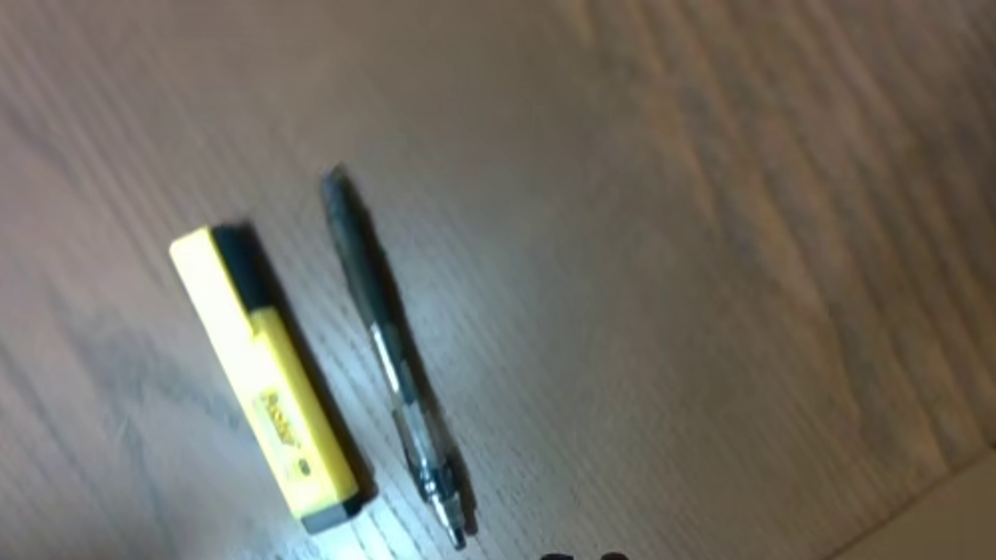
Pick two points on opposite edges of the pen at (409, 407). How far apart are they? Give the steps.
Real span ≈ 14.3 cm
Edge pixels: (332, 170), (455, 547)
Span in pixels = √((455 - 332)² + (547 - 170)²) = 397 px
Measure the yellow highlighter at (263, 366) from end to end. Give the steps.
Real span ≈ 11.5 cm
Edge pixels: (204, 227), (332, 526)
Span in pixels = √((332 - 204)² + (526 - 227)²) = 325 px
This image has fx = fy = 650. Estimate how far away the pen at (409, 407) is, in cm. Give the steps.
Distance = focal length · real span / span in pixels = 650 · 14.3 / 397 = 23.4 cm
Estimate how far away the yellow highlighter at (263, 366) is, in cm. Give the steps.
Distance = focal length · real span / span in pixels = 650 · 11.5 / 325 = 23.0 cm
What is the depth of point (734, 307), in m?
0.224
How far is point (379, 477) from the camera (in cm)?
24.6
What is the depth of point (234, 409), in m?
0.247
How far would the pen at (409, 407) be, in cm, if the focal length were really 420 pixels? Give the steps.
Distance = focal length · real span / span in pixels = 420 · 14.3 / 397 = 15.1 cm
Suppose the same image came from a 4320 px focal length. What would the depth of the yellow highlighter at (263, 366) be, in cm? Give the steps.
Distance = focal length · real span / span in pixels = 4320 · 11.5 / 325 = 152.9 cm
